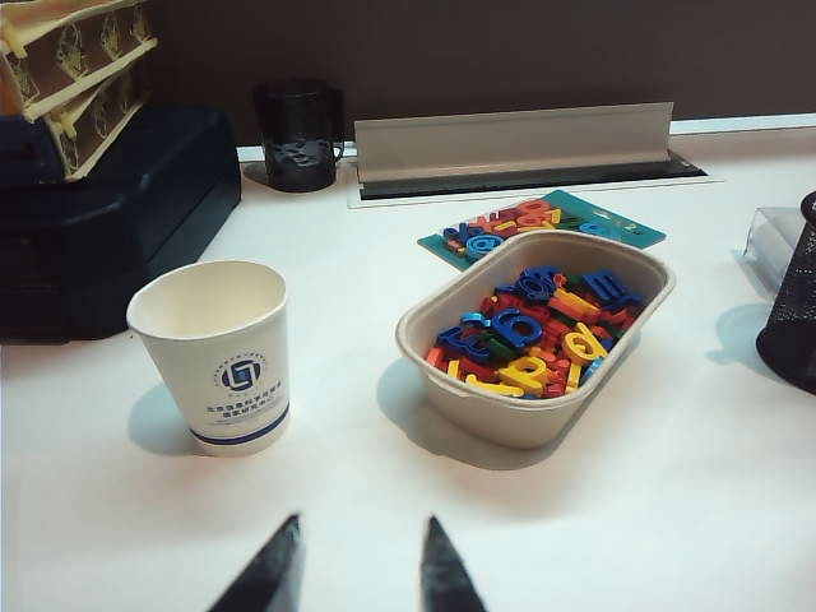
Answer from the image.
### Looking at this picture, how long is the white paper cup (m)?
0.101 m.

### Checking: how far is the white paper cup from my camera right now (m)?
0.317 m.

